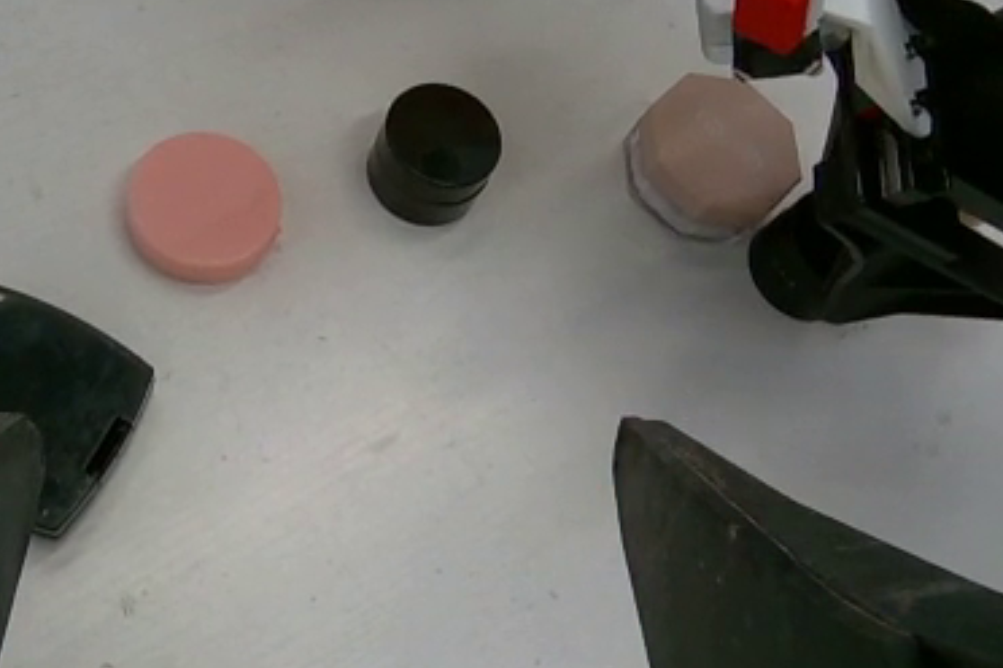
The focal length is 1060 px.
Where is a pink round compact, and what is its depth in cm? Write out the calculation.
Location: (203, 192)
Endpoints: (128, 207), (281, 207)
Size in pixels = 281 - 128 = 153 px
Actual size ≈ 5.4 cm
Distance from the camera = focal length * actual size / size in pixels = 1060 * 5.4 / 153 = 37.4 cm
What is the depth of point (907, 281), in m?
0.369
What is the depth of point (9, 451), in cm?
14.0
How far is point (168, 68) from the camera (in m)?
0.414
